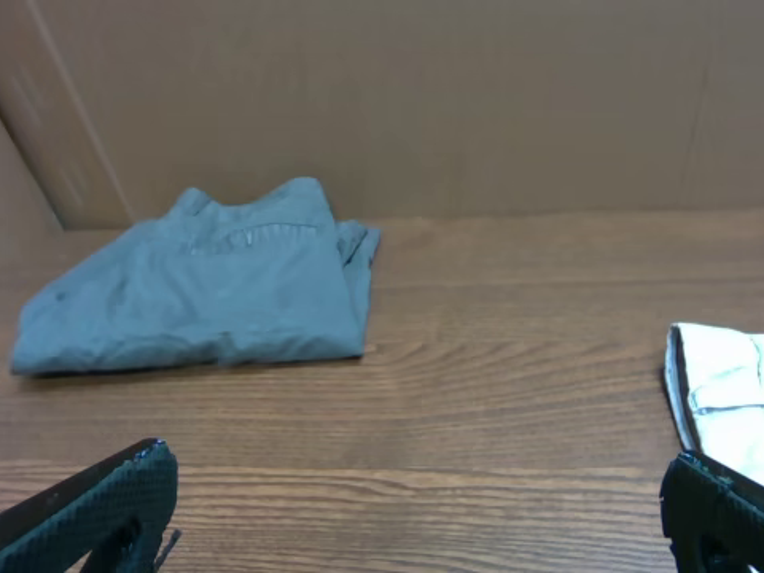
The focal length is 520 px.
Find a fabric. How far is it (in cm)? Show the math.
Location: (228, 285)
Opposite edges: (53, 282), (369, 266)
Size in pixels = √((369 - 53)² + (282 - 266)²) = 316 px
True size ≈ 27.7 cm
Distance = focal length × true size / size in pixels = 520 × 27.7 / 316 = 45.6 cm
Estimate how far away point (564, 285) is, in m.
0.462
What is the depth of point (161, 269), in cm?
45.5
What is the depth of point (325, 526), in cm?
27.3
